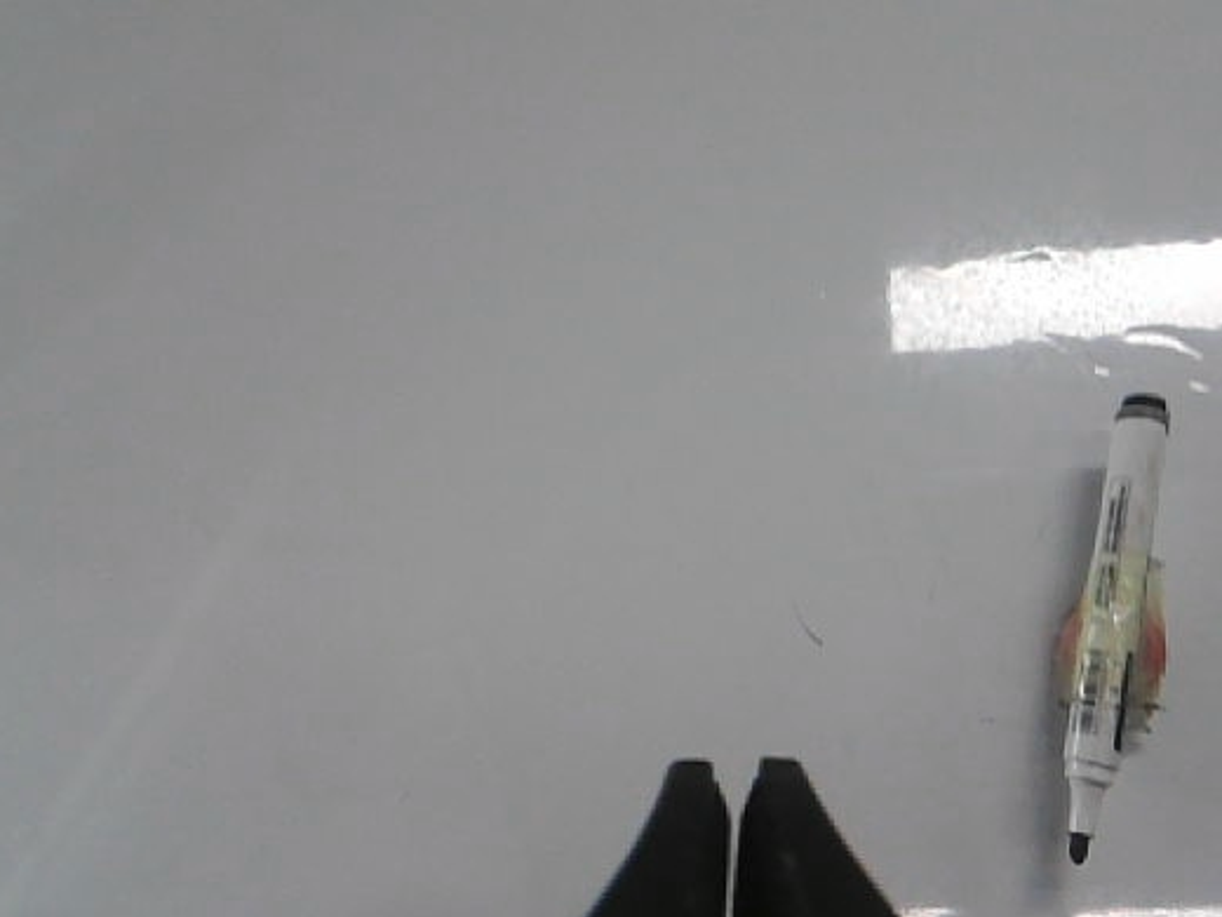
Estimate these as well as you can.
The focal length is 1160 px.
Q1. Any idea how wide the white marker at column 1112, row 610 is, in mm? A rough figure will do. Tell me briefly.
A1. About 16 mm across.

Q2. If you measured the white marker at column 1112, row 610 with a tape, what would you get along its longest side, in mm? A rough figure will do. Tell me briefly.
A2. I make the white marker at column 1112, row 610 about 141 mm.

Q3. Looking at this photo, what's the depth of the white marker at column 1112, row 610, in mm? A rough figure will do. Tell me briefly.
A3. It's about 326 mm away.

